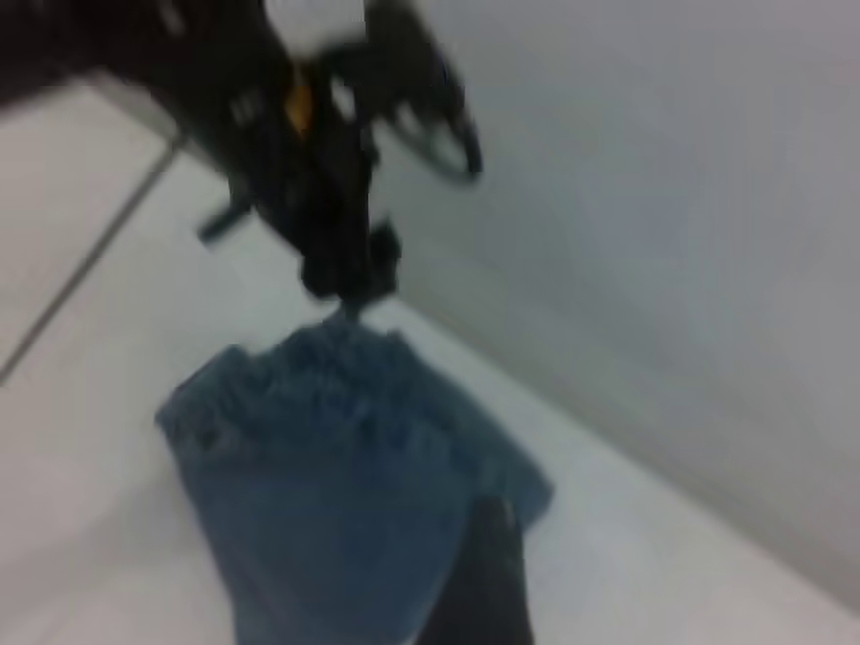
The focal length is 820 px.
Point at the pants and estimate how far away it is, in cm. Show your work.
Location: (323, 499)
Opposite edges: (223, 578), (441, 375)
Span in pixels = √((441 - 223)² + (578 - 375)²) = 298 px
Actual span ≈ 22.7 cm
Distance from the camera = focal length · actual span / span in pixels = 820 · 22.7 / 298 = 62.5 cm
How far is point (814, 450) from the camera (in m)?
0.66
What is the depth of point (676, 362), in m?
0.69
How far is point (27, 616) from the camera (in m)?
0.56
